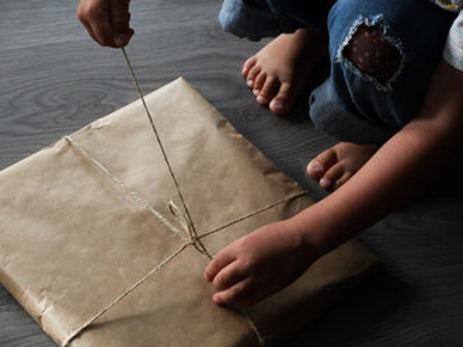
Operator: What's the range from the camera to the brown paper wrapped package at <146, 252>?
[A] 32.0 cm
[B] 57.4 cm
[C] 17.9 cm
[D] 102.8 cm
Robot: D
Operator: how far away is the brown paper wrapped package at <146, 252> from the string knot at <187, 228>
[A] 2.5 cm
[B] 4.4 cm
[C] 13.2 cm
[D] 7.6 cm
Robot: B
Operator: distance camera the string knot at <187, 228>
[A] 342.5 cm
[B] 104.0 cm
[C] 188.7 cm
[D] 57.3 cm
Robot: B
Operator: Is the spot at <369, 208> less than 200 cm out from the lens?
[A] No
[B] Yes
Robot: B
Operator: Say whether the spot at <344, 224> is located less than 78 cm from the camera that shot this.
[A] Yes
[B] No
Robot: B
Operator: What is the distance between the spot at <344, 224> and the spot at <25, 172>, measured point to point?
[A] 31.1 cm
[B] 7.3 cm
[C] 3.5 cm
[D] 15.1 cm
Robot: A
